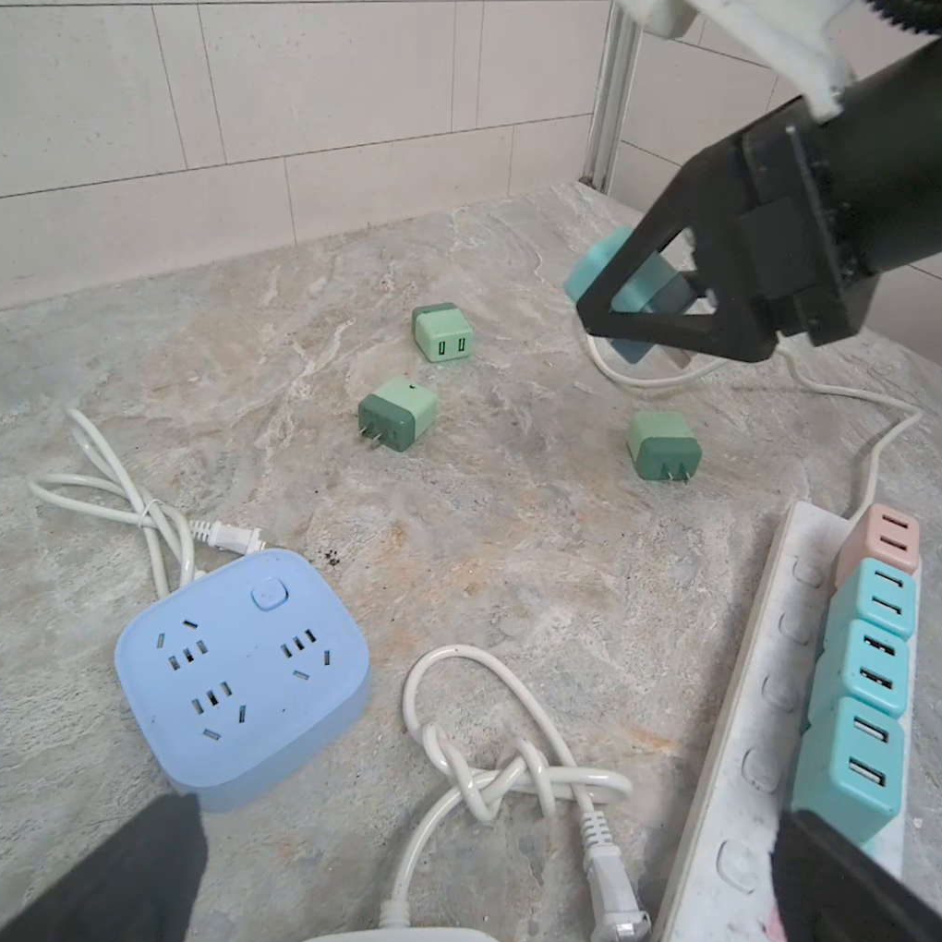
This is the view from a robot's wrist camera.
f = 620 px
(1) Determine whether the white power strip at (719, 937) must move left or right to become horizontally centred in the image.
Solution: left
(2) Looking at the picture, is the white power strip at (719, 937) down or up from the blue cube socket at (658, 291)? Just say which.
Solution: down
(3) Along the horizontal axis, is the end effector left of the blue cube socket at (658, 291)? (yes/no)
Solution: Yes
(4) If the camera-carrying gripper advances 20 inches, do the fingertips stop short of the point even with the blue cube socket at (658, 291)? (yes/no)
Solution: No
